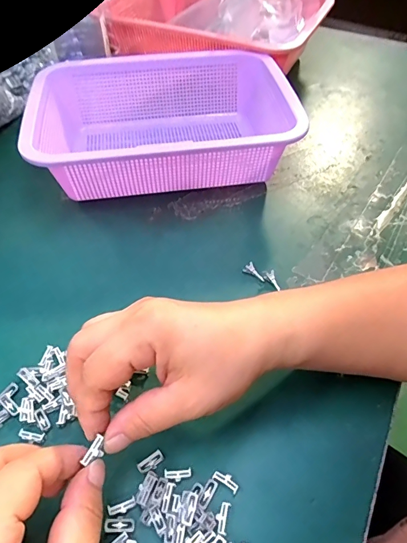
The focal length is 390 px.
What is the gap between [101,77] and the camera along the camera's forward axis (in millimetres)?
453

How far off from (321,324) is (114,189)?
0.259m

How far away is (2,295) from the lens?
0.332m

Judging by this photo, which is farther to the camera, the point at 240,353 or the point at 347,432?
the point at 347,432

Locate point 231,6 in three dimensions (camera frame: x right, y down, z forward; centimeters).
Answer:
(3.4, -31.5, 46.5)

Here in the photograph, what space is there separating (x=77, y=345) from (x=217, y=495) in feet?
0.401

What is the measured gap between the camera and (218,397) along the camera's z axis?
7.91 inches

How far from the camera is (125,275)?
0.342m

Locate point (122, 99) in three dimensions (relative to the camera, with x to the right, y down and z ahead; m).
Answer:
(-0.098, -0.208, 0.473)

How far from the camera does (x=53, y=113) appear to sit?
16.65 inches

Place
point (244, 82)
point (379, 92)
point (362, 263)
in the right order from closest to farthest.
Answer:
point (362, 263)
point (244, 82)
point (379, 92)

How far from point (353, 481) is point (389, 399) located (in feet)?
0.201

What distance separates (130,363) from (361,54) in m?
0.635

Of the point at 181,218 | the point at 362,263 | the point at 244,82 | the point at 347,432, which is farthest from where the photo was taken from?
the point at 244,82

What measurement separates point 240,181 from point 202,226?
71 mm

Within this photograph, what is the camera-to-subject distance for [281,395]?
278 mm

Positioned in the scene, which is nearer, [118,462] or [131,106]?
[118,462]

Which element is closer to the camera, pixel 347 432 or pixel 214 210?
pixel 347 432

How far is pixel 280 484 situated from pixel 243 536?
3.7 centimetres

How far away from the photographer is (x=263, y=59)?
1.437 ft

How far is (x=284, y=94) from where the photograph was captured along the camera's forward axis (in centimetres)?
39.5

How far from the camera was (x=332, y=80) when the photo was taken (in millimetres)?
559

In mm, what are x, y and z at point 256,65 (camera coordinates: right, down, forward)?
(61, -234, 444)
